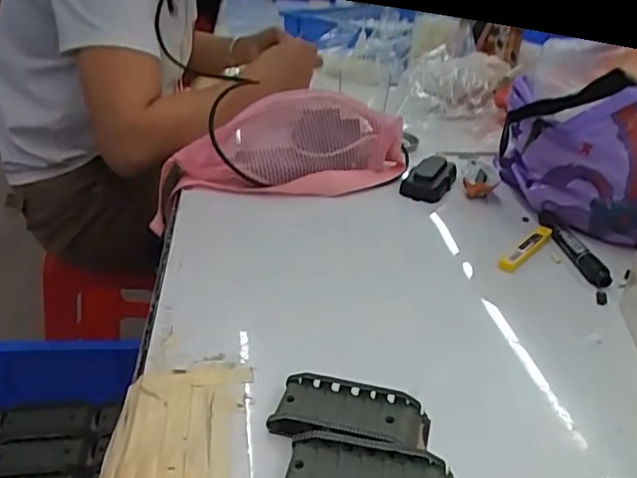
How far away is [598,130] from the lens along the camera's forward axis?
1.895 feet

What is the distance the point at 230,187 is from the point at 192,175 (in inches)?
2.10

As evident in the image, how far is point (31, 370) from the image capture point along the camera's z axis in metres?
0.67

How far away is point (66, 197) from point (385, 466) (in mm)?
765

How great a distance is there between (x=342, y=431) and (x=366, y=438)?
1.5 cm

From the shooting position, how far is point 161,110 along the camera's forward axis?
2.519 feet

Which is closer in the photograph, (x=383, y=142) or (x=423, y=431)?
(x=423, y=431)

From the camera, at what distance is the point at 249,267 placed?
716 mm

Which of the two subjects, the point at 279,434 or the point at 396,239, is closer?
the point at 279,434

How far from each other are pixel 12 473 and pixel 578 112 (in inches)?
27.51

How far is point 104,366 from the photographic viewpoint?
26.34 inches

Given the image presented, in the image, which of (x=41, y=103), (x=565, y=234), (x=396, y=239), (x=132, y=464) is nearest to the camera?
(x=132, y=464)

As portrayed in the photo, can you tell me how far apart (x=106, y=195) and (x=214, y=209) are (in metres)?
0.28

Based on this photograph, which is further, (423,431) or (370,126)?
(370,126)

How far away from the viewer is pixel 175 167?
68.9 centimetres

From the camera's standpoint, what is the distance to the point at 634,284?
0.53 meters

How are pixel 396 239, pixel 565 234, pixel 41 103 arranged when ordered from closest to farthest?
pixel 565 234, pixel 396 239, pixel 41 103

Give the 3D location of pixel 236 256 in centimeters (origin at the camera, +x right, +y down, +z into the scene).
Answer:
(-10.1, 2.1, 71.1)

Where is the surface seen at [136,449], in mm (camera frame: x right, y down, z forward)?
(-109, 125, 348)

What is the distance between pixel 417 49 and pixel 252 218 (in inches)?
29.57

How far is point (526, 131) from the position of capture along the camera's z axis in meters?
0.66

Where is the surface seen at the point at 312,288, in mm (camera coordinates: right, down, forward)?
(-8, 65, 756)

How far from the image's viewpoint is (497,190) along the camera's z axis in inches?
27.34
